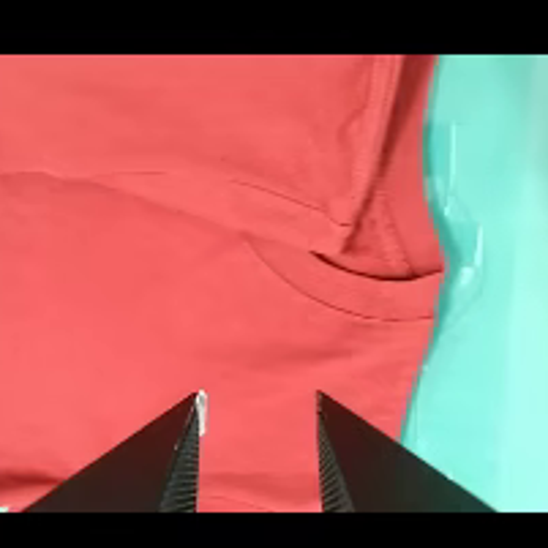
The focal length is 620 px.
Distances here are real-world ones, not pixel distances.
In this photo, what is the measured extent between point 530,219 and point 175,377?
230 mm

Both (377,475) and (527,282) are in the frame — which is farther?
(527,282)

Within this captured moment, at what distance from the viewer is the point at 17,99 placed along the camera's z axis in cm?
38.1

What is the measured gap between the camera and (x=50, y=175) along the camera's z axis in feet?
1.282

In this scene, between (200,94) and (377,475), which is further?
(200,94)

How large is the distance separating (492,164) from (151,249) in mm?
201

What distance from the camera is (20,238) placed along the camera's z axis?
1.316 feet

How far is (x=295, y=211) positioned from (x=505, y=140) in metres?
0.116

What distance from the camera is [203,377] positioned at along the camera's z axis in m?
0.403

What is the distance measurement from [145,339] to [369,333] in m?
0.142

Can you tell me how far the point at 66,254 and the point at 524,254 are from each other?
0.275 meters

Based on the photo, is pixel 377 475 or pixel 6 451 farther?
pixel 6 451

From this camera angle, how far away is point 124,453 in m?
0.122

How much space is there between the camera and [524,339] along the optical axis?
0.370 metres

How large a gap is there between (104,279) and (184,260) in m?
0.056

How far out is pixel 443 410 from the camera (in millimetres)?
386

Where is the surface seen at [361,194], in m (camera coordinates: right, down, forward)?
(0.049, -0.044, 0.361)

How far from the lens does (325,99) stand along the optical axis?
35.3 centimetres

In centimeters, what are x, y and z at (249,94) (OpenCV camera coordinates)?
(-1.4, -10.0, 35.8)

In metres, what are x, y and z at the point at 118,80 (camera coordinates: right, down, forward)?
(-0.091, -0.113, 0.368)

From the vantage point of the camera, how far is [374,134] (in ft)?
1.158
